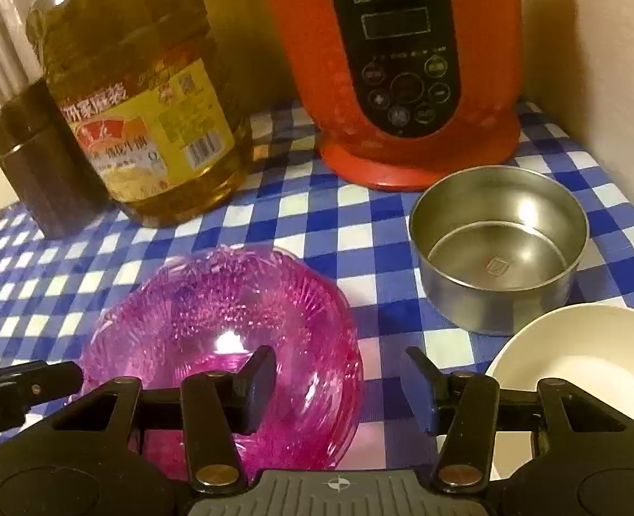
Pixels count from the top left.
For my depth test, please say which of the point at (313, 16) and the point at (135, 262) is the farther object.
The point at (135, 262)
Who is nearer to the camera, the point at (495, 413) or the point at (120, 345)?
The point at (495, 413)
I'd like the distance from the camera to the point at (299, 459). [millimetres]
168 millimetres
